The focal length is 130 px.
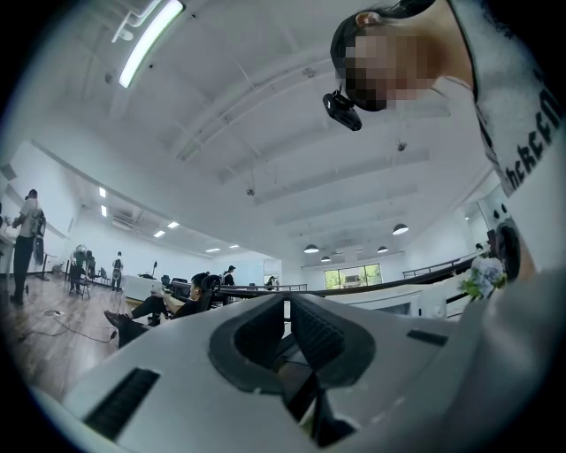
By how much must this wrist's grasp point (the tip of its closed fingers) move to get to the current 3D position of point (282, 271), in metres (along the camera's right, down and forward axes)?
(-0.071, 1.867, 5.330)

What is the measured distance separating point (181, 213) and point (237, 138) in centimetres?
188.9

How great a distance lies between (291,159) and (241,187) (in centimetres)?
158.2

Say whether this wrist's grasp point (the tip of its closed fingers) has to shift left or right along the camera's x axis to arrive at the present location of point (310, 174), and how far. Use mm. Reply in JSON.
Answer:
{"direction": "right", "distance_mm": 702}

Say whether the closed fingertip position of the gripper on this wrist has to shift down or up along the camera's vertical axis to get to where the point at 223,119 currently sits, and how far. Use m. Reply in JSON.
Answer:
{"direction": "up", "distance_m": 1.857}

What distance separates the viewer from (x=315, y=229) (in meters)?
5.77

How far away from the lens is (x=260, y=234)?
457.9cm

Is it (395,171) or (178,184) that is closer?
(178,184)

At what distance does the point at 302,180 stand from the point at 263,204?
60.97 inches

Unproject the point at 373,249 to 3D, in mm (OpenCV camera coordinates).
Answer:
(4391, 1143, 5756)

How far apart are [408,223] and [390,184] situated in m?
3.01

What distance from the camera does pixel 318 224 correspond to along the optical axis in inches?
218.14

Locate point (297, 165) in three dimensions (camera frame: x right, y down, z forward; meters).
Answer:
(0.328, -1.475, 3.043)

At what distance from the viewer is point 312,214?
480.4cm

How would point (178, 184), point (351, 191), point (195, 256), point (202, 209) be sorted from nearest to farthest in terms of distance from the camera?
point (178, 184)
point (202, 209)
point (351, 191)
point (195, 256)

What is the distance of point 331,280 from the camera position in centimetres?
582.2

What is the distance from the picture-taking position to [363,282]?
17.823ft

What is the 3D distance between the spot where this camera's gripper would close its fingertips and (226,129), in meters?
2.90

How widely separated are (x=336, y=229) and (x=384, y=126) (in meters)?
4.25

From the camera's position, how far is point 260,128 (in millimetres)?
2136

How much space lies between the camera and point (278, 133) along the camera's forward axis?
2248 mm

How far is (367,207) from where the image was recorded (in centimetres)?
443.2

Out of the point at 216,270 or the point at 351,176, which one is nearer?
the point at 351,176

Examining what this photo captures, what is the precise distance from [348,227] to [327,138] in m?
4.12

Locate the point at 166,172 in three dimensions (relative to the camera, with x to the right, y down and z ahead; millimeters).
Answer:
(-2361, -1066, 2057)

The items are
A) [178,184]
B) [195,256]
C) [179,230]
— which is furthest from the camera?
[195,256]
